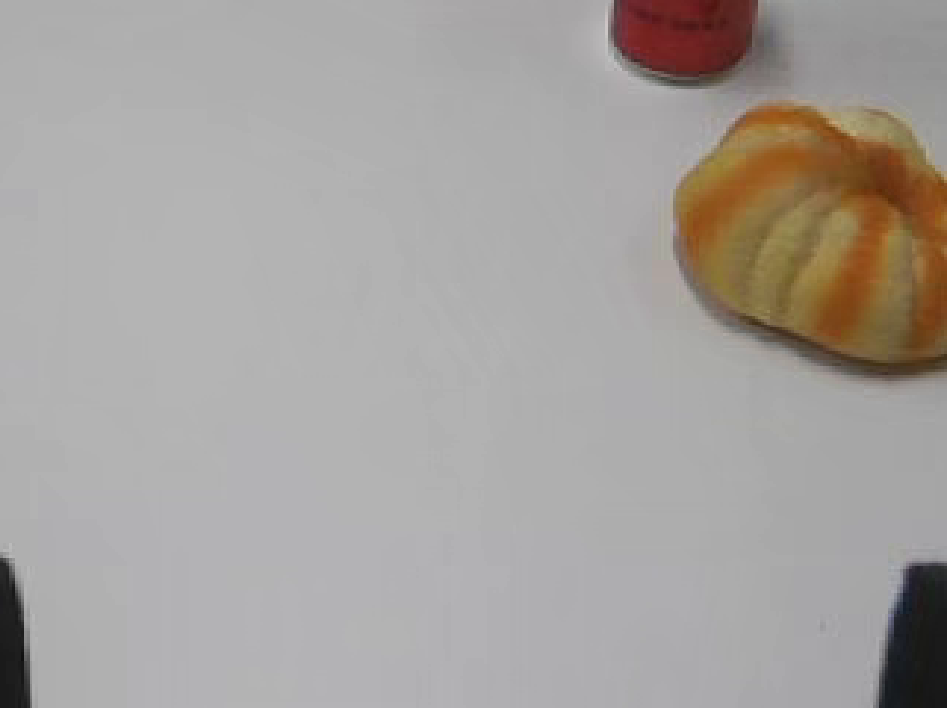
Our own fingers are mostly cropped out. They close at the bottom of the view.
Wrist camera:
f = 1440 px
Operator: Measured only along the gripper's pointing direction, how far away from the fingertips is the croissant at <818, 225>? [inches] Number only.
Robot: 12.7
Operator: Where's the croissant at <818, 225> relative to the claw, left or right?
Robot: right
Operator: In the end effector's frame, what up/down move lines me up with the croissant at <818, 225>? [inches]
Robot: 2.5 down
